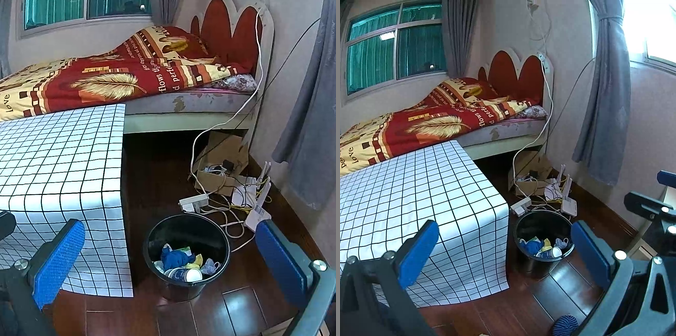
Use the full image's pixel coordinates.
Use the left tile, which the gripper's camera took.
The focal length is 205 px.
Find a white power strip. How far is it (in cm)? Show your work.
Location: (194, 202)
Edge pixels: (181, 209), (209, 201)
Apparent span = √((209 − 181)² + (209 − 201)²) = 29 px
True span ≈ 13.2 cm
Depth = focal length × true span ÷ apparent span = 205 × 13.2 ÷ 29 = 93.3 cm
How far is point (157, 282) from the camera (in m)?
0.637
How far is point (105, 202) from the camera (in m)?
0.389
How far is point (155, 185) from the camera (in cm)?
106.0
